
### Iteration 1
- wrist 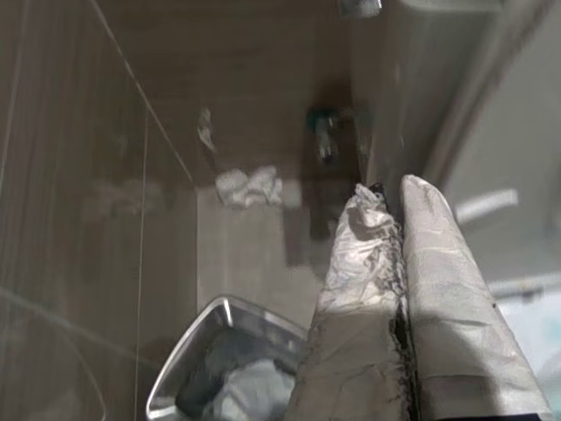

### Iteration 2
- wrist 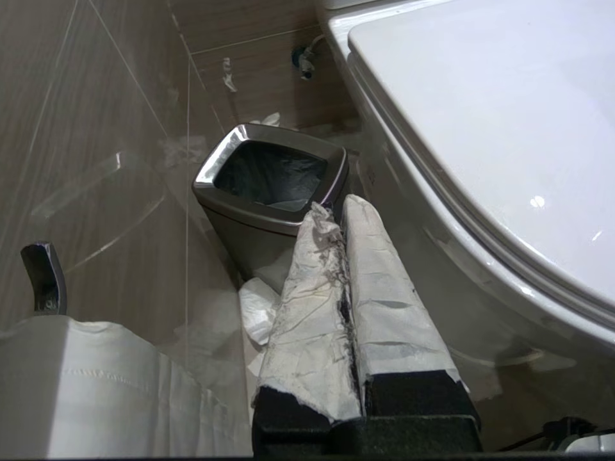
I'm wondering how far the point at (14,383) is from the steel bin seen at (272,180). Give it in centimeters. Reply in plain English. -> Approximately 62.9 centimetres.
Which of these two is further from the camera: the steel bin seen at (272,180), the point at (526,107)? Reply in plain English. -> That would be the steel bin seen at (272,180).
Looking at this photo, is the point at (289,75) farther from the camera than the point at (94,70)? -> yep
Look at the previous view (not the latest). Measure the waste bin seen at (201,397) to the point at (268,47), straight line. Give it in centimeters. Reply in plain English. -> My estimate is 44.7 centimetres.
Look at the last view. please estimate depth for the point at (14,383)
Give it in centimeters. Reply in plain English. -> The camera is 15.9 centimetres from the point at (14,383).
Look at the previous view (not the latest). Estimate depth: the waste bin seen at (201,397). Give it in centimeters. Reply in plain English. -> Close to 69.8 centimetres.
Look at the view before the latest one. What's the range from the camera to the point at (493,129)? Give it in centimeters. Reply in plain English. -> Close to 33.0 centimetres.
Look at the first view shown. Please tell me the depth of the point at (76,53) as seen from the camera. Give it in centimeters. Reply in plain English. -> Estimated at 58.7 centimetres.
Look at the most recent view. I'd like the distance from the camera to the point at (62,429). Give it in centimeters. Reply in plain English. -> Close to 15.5 centimetres.
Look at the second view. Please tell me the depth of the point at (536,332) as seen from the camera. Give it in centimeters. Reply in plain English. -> It's 40.5 centimetres away.
